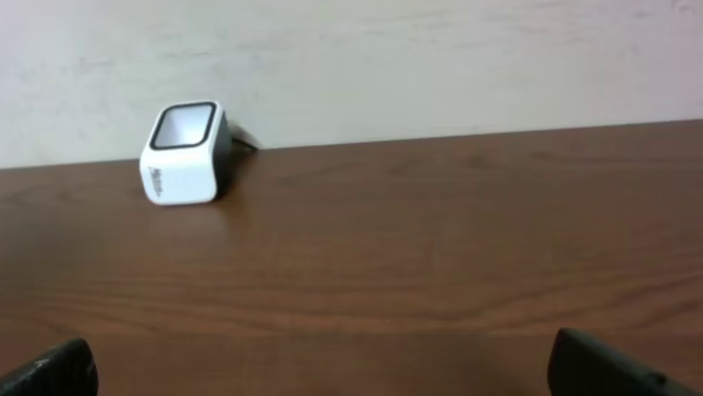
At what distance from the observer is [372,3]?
1.696 ft

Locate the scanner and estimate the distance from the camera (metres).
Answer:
(185, 151), 0.473 metres

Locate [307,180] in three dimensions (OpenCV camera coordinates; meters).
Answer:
(-0.053, -0.021, 0.524)

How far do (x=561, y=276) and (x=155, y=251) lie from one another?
1.173ft

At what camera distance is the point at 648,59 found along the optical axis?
0.541 meters

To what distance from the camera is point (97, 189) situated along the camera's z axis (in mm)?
559

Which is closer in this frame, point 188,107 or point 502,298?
point 502,298

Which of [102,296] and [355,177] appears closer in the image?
[102,296]

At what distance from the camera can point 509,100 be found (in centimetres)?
56.8

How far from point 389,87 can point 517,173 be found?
0.186 m

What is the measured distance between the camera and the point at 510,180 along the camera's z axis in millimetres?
477

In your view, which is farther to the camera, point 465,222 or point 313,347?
point 465,222

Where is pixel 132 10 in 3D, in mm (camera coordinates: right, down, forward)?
(-268, -229, 527)

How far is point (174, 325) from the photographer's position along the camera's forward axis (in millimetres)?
330

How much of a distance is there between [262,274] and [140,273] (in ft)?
0.393

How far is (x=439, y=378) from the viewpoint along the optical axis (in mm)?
270

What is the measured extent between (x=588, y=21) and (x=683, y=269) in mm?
311

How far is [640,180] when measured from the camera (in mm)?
452
